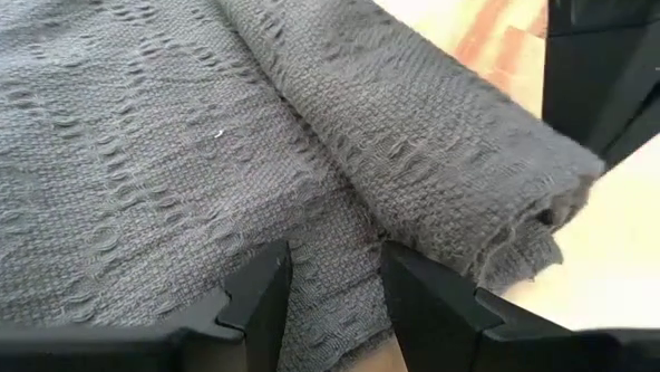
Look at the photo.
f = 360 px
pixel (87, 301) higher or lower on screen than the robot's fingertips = lower
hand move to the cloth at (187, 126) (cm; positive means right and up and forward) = [-5.4, +3.4, +3.8]
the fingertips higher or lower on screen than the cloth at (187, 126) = lower
